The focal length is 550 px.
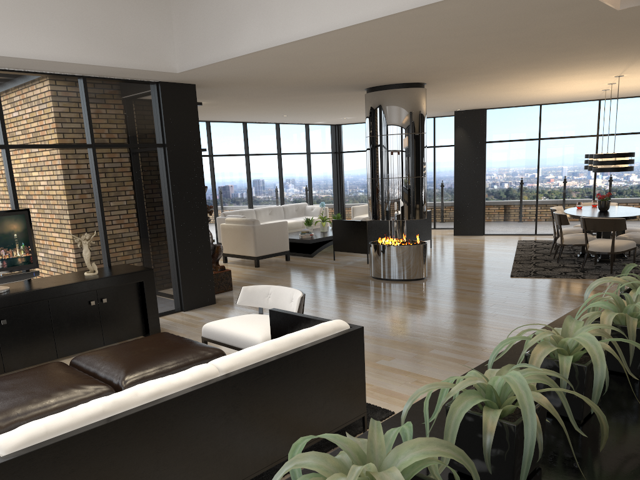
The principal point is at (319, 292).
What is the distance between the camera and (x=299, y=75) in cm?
643

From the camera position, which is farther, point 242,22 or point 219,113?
point 219,113

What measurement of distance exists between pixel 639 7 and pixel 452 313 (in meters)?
3.30

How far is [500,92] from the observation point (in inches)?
359

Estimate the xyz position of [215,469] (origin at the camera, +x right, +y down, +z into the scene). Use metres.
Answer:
(-0.50, 0.84, 2.61)

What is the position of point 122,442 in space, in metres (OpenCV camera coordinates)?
(-0.80, 0.61, 2.24)

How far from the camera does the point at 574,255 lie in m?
9.32

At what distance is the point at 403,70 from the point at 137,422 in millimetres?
5446

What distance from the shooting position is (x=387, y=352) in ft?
16.7

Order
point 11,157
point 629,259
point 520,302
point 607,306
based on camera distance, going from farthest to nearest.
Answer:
point 629,259 → point 520,302 → point 11,157 → point 607,306

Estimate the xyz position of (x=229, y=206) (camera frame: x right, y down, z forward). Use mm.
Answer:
(-2015, -1913, 12227)

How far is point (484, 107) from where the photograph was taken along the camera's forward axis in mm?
11528

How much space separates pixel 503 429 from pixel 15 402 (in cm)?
297

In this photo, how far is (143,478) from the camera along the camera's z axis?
234 centimetres

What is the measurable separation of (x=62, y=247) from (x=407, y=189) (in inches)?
177

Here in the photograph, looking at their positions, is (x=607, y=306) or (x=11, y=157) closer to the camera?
(x=607, y=306)

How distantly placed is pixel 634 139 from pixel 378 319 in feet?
26.8

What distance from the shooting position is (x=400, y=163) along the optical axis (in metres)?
7.68

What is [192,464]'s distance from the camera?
8.25 ft

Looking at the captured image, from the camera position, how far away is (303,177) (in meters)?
13.8

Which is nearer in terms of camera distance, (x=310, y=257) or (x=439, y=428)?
(x=439, y=428)

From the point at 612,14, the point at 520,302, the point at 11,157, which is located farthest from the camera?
the point at 520,302

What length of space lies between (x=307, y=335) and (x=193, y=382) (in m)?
0.76
